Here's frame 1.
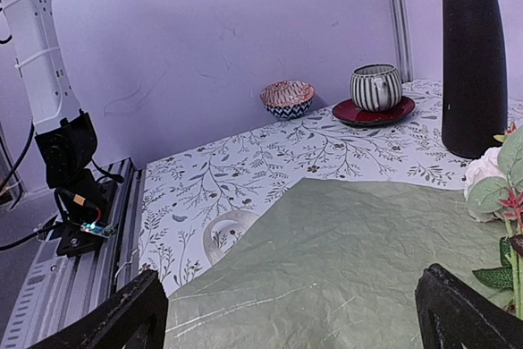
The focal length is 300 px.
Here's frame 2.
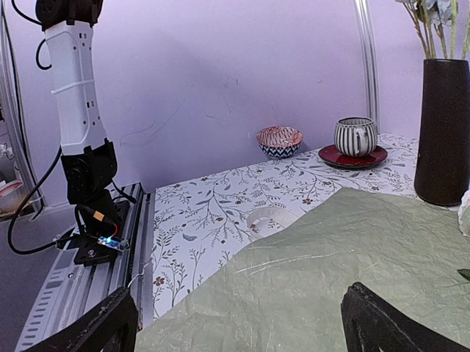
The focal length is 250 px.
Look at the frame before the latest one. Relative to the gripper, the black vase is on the right.
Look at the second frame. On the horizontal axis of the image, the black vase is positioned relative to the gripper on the right.
